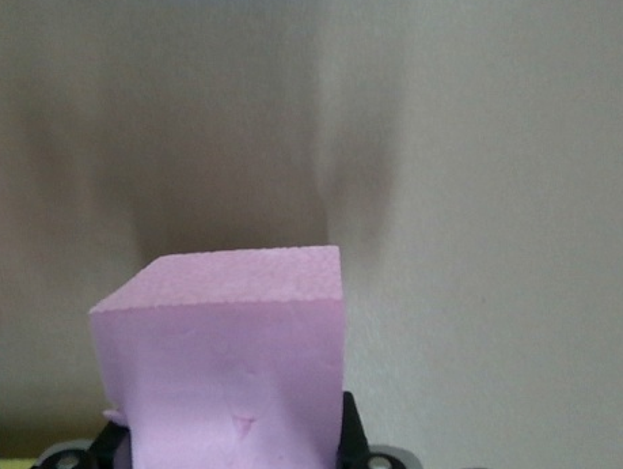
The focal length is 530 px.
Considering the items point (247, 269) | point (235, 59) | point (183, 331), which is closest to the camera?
point (183, 331)

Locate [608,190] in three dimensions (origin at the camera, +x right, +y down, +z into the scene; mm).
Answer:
(107, -16, 198)

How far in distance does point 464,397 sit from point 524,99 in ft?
0.380

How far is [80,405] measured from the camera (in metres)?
0.206

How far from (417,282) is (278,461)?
9.8 cm

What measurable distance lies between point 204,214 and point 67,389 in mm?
92

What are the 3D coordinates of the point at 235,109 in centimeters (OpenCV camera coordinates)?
(-2.7, -4.3, 18.2)

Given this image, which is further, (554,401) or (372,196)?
(554,401)

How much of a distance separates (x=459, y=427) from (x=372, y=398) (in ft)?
0.126

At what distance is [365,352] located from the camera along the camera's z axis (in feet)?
0.679

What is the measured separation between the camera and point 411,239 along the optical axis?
0.647ft

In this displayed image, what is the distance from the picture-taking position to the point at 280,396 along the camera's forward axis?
0.119m

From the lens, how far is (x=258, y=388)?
0.389 ft

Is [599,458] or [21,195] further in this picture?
[599,458]

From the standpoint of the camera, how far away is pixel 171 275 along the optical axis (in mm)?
142

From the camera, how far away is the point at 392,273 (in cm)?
20.0

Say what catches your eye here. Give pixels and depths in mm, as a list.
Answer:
- pink block [231,398]: 119 mm

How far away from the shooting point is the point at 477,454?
0.221 meters
